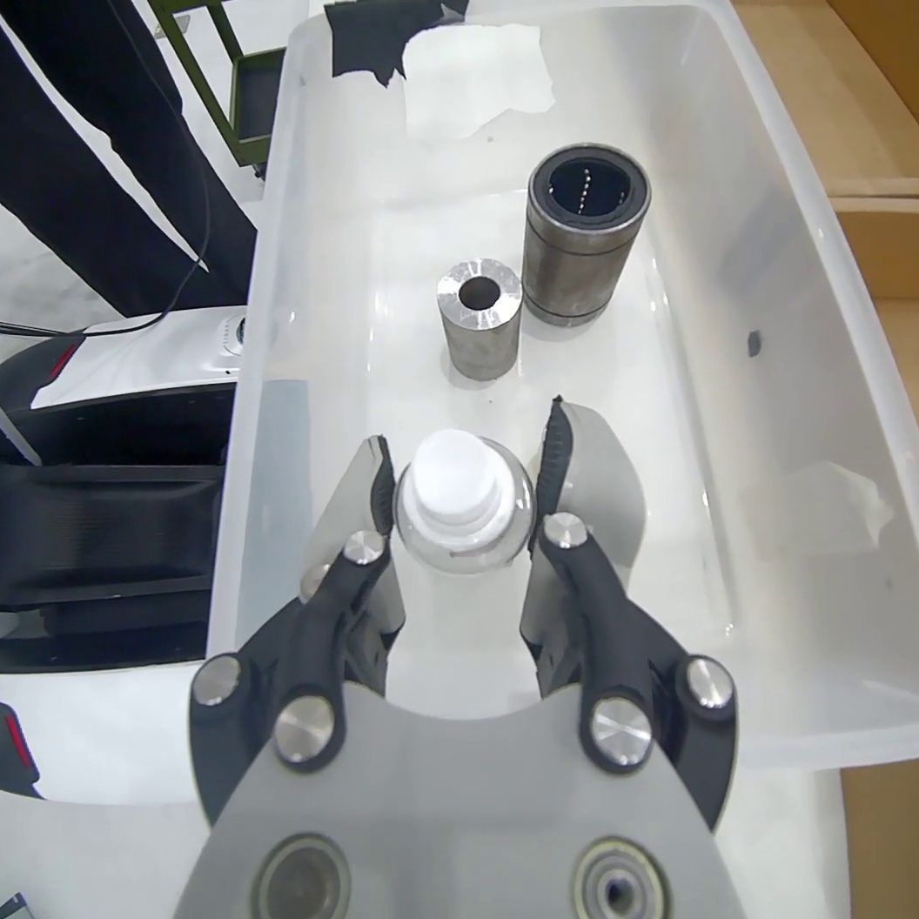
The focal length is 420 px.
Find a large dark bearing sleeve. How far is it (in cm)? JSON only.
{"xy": [585, 236], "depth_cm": 16.6}
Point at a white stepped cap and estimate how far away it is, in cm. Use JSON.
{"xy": [460, 498], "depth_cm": 9.3}
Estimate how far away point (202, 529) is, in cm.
52.9
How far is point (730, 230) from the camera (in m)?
0.173
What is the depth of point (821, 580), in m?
0.136
